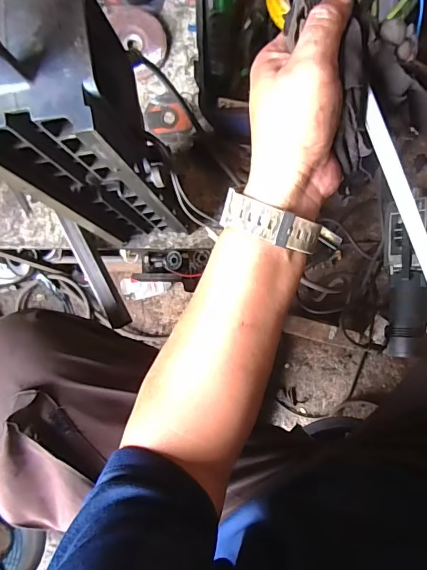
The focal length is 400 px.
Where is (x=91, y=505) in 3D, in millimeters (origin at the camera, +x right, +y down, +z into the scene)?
(-78, 151, 267)

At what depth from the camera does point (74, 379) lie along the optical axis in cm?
39.4

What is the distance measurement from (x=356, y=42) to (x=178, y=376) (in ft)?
0.838

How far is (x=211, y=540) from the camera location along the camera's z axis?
0.931ft

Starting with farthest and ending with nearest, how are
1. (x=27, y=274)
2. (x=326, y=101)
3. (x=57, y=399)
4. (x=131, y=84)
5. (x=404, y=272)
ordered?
(x=27, y=274) → (x=404, y=272) → (x=131, y=84) → (x=57, y=399) → (x=326, y=101)

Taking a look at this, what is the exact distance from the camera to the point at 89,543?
238mm

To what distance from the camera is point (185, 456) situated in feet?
0.955

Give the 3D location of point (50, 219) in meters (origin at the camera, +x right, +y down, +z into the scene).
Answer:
(-0.210, -0.075, 0.624)

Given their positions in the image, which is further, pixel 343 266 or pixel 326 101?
pixel 343 266

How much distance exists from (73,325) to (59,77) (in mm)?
207

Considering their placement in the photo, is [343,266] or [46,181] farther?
[343,266]

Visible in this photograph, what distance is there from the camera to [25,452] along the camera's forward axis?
37.6 centimetres

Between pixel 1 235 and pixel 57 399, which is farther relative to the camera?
pixel 1 235

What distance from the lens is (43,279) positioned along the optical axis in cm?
91.7

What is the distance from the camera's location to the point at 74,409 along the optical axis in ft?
1.274

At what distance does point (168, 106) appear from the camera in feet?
2.026

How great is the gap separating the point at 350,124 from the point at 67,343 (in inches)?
12.15

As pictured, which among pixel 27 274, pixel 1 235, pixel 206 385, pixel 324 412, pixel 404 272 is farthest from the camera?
pixel 27 274

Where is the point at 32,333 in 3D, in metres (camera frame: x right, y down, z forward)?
(-0.156, 0.052, 0.400)

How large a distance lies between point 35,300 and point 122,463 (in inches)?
27.94

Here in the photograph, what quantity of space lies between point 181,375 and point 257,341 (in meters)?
0.063

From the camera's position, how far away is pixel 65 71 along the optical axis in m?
0.342

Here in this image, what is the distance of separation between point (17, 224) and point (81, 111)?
347 mm
